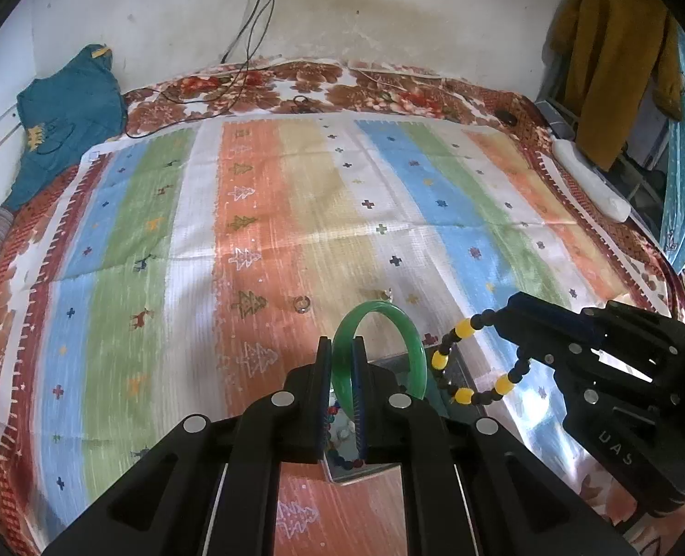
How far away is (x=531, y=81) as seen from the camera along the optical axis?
2.751 ft

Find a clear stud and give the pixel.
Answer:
[387, 293]

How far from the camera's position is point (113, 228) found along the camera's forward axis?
0.34 meters

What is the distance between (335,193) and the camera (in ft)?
1.42

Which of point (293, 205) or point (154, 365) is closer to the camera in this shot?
point (154, 365)

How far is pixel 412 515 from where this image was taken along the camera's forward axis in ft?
0.14

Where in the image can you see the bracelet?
(462, 331)

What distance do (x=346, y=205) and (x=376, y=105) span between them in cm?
48.6

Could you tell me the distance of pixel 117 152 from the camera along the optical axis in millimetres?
464

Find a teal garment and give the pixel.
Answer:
[69, 117]

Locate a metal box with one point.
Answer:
[396,366]

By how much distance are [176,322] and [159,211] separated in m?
0.21

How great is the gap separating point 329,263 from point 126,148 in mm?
586

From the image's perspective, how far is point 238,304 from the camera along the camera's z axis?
30.3cm

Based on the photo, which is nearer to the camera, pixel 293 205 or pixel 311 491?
pixel 311 491

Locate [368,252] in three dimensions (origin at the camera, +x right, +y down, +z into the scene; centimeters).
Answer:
(3.4, -3.3, 37.1)

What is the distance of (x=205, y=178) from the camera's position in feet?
1.38

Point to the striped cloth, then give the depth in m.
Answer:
(289, 204), 0.408 m

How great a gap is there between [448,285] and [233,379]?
0.28 metres

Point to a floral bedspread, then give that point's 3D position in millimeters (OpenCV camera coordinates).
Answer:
(253, 90), at (-255, -538, 650)

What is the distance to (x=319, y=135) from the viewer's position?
547 millimetres

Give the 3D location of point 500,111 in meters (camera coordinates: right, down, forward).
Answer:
(0.597, -0.627, 0.808)

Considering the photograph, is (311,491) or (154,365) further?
(154,365)
